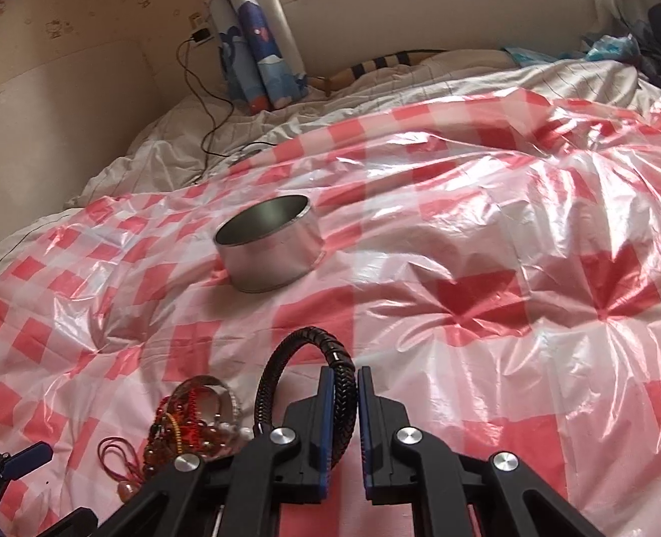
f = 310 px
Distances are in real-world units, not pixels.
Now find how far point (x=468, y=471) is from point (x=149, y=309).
The direct distance between point (x=149, y=309) and point (x=468, y=471) works out to 13.6 inches.
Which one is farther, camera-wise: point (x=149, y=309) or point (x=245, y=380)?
Comparing point (x=149, y=309) with point (x=245, y=380), the object at greater depth is point (x=149, y=309).
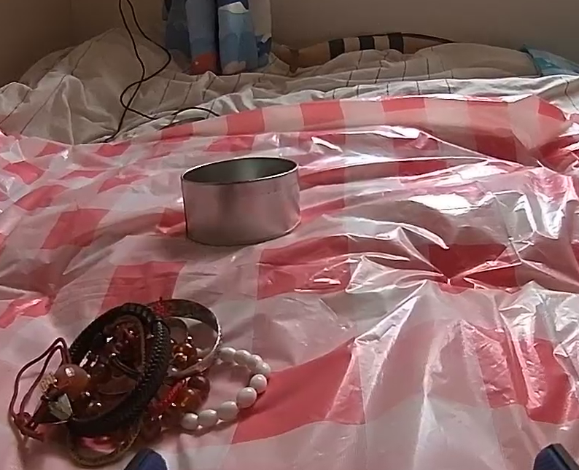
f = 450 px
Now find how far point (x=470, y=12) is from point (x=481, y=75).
The direct distance between point (x=481, y=75) and point (x=470, y=12) works out to 11.7 inches.
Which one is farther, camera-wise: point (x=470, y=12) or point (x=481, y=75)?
Comparing point (x=470, y=12) with point (x=481, y=75), the object at greater depth is point (x=470, y=12).
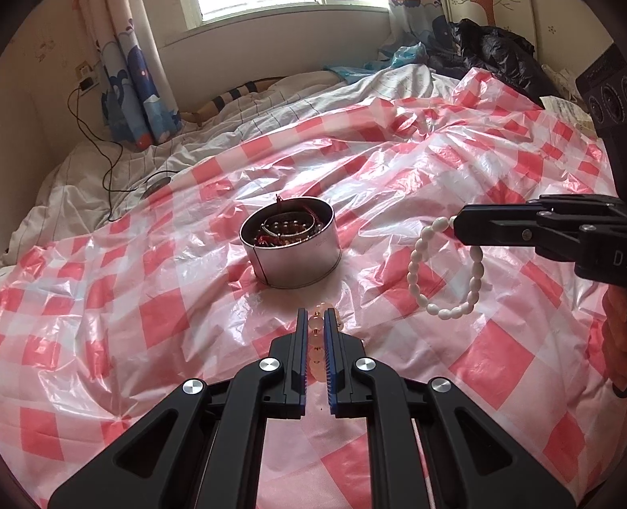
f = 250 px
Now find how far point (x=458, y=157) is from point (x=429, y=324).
The direct distance between point (x=429, y=324) and point (x=458, y=157) works out to 11.1 inches.
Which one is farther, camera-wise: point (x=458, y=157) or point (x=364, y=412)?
Comparing point (x=458, y=157) with point (x=364, y=412), the object at greater depth is point (x=458, y=157).
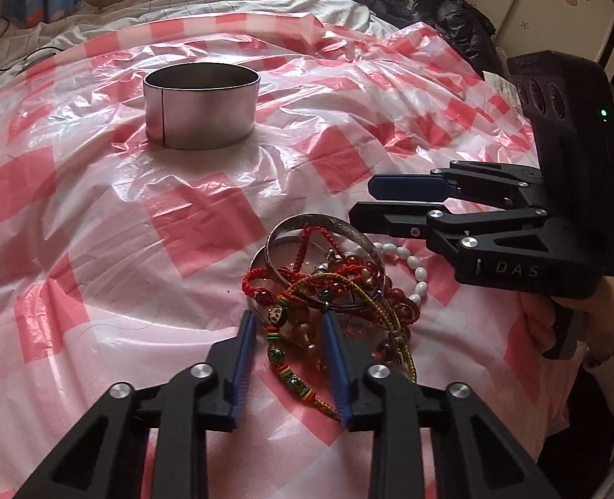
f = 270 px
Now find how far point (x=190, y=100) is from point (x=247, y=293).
The direct distance between point (x=247, y=293) and point (x=190, y=100) works out to 5.4 inches.
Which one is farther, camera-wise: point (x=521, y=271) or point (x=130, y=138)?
Comparing point (x=521, y=271) with point (x=130, y=138), the object at greater depth is point (x=130, y=138).
